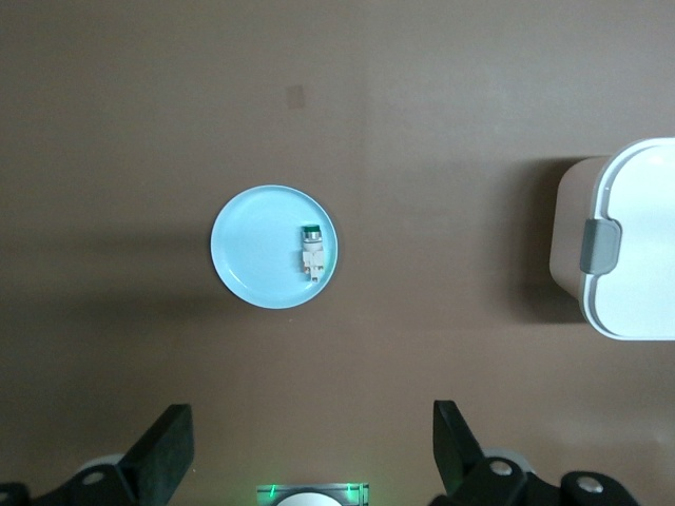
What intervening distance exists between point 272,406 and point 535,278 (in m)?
0.468

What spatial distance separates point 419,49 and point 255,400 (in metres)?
0.587

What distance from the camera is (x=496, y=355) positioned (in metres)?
0.660

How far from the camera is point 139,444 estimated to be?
4.71 inches

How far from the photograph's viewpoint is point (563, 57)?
1.828ft

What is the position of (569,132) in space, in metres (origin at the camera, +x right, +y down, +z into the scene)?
(0.326, -0.179, 0.581)

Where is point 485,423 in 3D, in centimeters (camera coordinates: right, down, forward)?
(24.5, 28.2, 68.9)

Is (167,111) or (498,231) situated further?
(498,231)

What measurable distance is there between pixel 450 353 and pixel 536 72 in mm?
434

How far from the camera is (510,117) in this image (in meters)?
0.575

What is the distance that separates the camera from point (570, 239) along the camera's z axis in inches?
21.23

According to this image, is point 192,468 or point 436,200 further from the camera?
point 192,468

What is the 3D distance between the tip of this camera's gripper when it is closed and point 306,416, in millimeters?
557

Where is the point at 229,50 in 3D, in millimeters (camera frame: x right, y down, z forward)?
(-151, -279, 547)

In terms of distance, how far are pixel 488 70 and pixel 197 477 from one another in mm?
800

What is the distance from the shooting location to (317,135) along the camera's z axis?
0.576m

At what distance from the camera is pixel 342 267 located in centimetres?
62.2

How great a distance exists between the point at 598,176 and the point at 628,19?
0.261 metres

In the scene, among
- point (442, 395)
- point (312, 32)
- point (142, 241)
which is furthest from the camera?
point (442, 395)

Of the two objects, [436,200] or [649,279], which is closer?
[649,279]

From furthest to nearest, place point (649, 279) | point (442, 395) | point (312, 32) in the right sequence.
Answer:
point (442, 395)
point (312, 32)
point (649, 279)

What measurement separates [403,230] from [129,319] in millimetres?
447

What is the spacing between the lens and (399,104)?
568 millimetres

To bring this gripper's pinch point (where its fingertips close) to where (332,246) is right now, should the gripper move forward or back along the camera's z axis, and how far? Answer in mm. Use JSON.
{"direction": "forward", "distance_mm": 436}

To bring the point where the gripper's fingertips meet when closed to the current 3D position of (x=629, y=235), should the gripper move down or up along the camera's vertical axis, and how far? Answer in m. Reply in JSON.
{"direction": "up", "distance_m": 0.087}

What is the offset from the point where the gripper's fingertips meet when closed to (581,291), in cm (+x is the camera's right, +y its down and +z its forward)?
(30.0, -2.1, 32.5)

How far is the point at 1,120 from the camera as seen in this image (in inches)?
22.16
